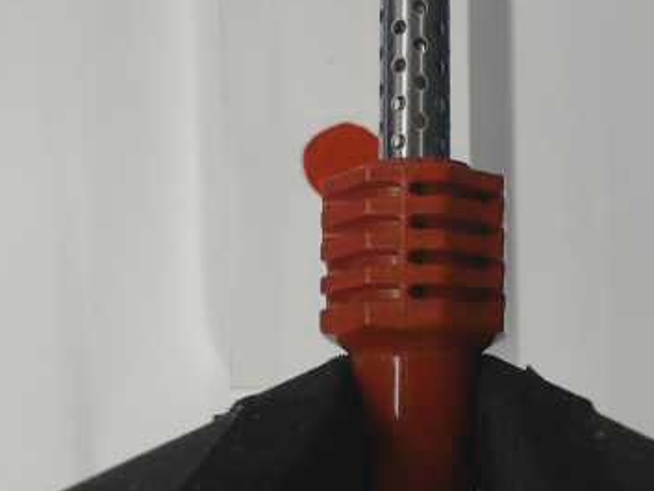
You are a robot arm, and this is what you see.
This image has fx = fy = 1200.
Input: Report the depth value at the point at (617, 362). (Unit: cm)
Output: 28.9
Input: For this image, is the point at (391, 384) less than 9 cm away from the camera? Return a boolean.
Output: False
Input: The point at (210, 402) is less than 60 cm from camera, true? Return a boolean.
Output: True
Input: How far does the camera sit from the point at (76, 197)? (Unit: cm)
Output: 28.9
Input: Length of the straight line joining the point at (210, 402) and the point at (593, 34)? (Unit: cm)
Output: 12.7
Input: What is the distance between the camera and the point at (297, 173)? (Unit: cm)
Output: 28.8
